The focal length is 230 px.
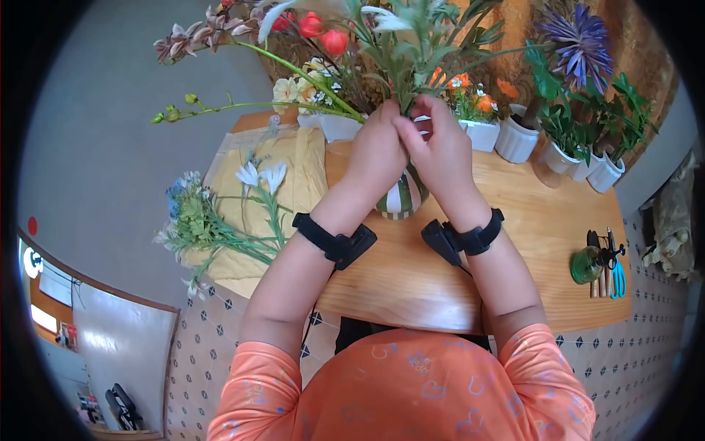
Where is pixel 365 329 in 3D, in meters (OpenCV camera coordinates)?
(0.006, 0.304, 0.564)

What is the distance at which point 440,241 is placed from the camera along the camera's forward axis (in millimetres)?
275

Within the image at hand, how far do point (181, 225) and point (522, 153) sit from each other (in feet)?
2.998

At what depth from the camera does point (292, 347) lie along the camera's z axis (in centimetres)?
24.4

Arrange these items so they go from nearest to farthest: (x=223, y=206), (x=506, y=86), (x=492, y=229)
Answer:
(x=492, y=229)
(x=506, y=86)
(x=223, y=206)

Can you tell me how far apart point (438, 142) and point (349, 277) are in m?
0.298

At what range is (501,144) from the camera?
44.0cm

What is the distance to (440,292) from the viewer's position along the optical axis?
0.381 metres

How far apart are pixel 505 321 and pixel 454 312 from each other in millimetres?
122

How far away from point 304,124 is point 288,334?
0.480 metres

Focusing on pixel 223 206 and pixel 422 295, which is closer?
pixel 422 295

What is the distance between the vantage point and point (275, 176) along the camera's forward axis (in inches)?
19.41

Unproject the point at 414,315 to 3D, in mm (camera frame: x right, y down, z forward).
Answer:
(90, 174, 371)

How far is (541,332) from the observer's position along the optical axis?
186mm

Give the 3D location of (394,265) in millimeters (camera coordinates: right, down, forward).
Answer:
(56, 89, 409)

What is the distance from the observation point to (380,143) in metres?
0.234

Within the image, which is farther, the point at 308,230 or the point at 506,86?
the point at 506,86

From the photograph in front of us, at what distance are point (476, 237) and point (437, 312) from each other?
0.648 feet

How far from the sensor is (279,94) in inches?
16.73

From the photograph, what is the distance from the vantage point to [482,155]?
49.4cm

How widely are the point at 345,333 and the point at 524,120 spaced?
72.6 centimetres

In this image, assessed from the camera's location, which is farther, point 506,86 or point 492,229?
point 506,86

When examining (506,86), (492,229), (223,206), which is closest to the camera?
(492,229)
